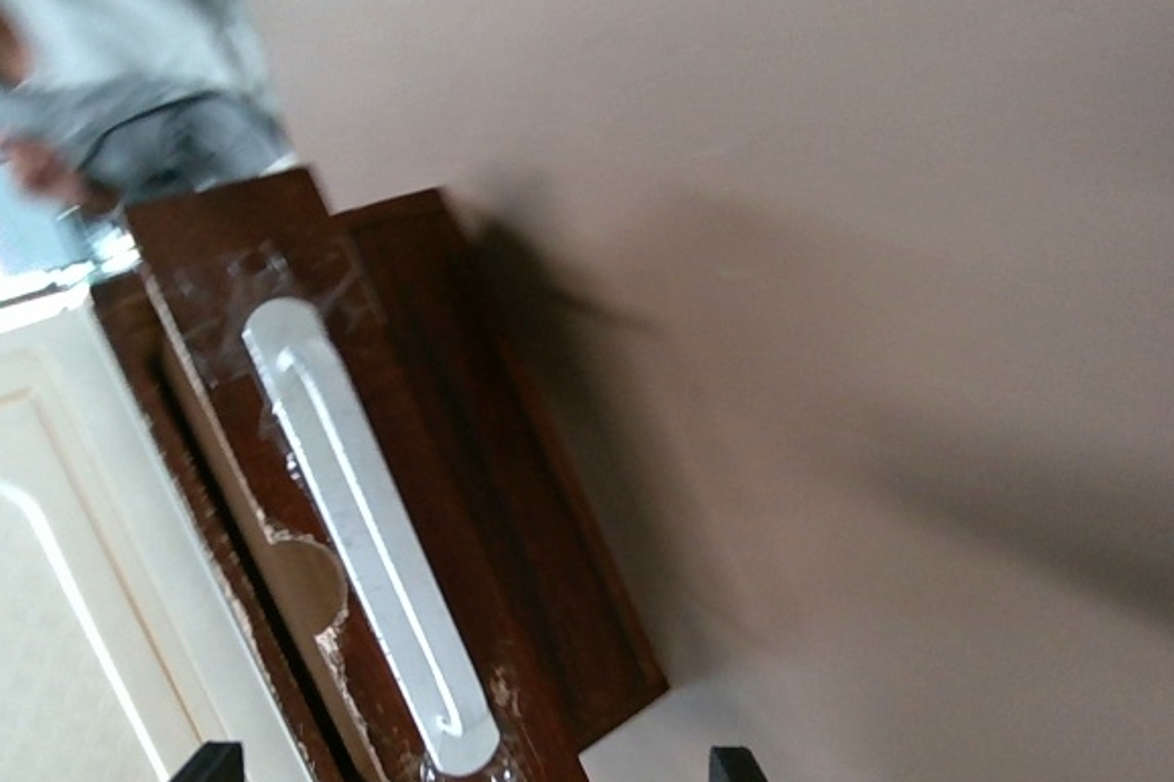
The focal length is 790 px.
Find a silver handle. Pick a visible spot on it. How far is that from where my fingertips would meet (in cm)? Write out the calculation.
Where the fingertips would meet: pixel (471, 718), depth ≈ 16.3 cm
Silver handle: pixel (372, 549), depth ≈ 32.2 cm
Ahead = object depth - fingertip depth = 32.2 - 16.3 = 15.9 cm
Right of the fingertips ≈ -5.2 cm
Down from the fingertips ≈ -1.8 cm
Straight-line distance = √(ahead² + right² + down²) = √(15.9² + (-5.2)² + (-1.8)²) = 16.8 cm
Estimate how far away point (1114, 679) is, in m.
0.247
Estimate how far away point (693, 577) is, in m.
0.436
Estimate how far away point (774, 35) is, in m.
0.251
